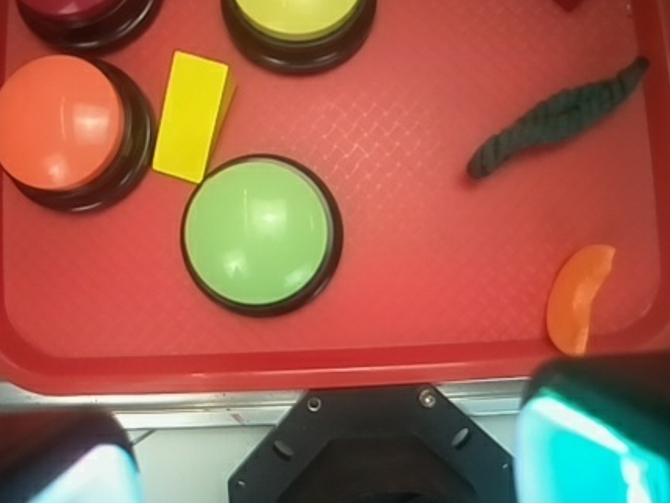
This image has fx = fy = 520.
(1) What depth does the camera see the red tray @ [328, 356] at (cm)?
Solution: ~28.7 cm
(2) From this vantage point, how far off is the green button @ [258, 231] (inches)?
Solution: ~10.2 in
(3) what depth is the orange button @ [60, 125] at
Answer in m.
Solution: ~0.264 m
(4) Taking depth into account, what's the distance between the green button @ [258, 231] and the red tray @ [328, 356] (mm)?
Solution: ~82 mm
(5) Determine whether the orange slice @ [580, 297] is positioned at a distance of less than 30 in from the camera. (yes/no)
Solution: yes
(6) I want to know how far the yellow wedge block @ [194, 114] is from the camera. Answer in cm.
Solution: ~28.6 cm
